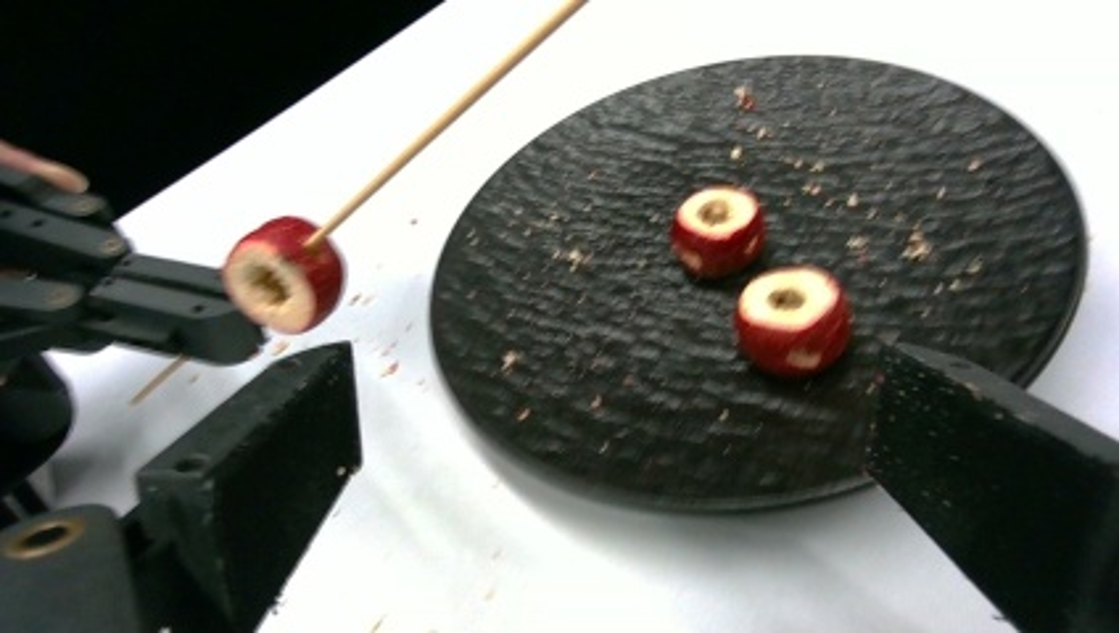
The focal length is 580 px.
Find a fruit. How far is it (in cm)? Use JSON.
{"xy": [281, 275], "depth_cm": 14.1}
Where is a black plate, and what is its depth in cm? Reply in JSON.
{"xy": [914, 191], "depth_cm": 18.9}
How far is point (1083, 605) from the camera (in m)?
0.061
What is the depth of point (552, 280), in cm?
22.3
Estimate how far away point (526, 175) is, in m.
0.259
